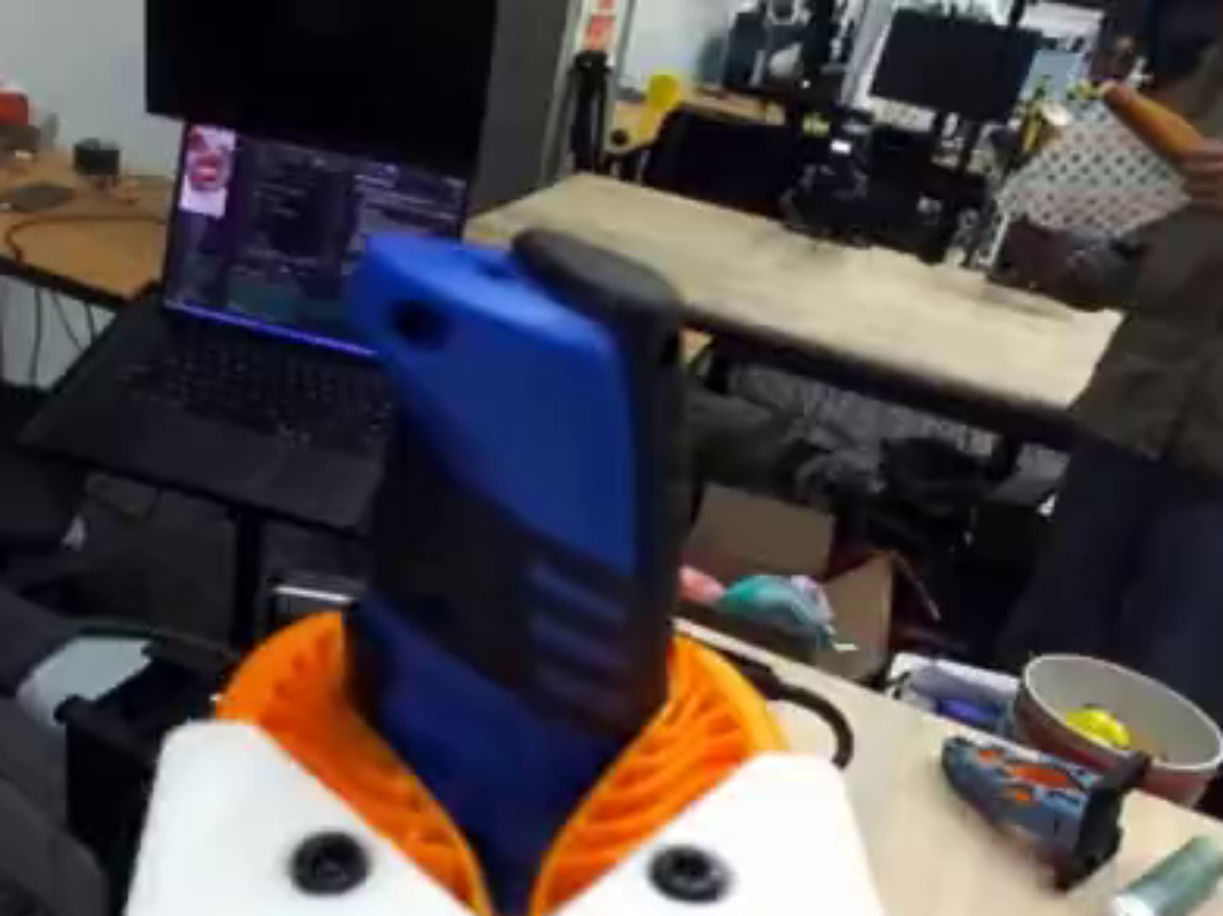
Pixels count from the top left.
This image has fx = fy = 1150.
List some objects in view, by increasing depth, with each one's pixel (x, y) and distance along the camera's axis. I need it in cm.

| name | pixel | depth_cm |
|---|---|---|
| blue and orange toy | [1071, 814] | 72.7 |
| yellow ball | [1096, 723] | 89.1 |
| black laptop | [239, 379] | 114.6 |
| cardboard box | [736, 536] | 124.1 |
| black monitor | [974, 70] | 412.4 |
| black office chair | [711, 157] | 435.2 |

